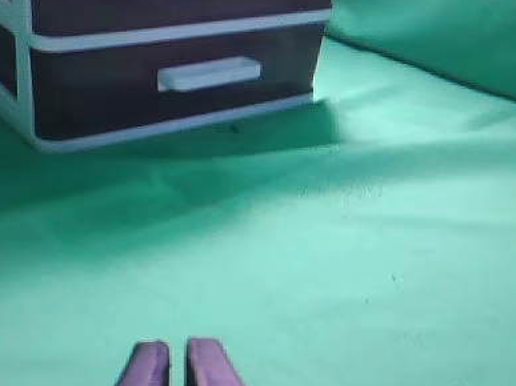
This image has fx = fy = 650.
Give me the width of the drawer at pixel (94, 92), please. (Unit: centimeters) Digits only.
7.7

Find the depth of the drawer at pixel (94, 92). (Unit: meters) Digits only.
0.573

